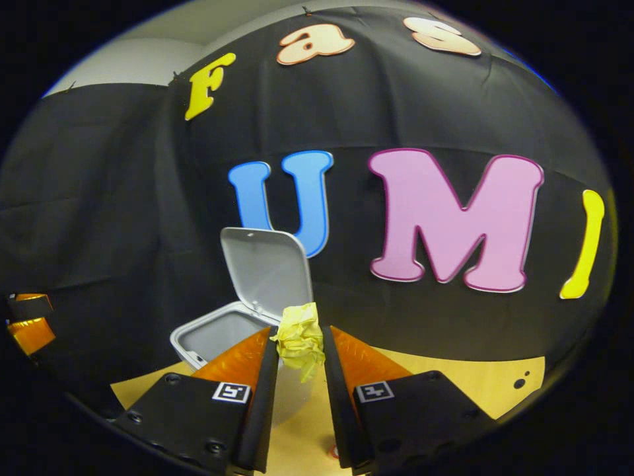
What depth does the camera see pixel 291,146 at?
around 54.7 cm
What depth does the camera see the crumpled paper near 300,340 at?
around 11.6 cm
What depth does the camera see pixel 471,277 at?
around 39.2 cm
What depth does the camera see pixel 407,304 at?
around 50.7 cm
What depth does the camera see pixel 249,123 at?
around 55.8 cm
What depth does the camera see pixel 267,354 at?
around 9.5 cm
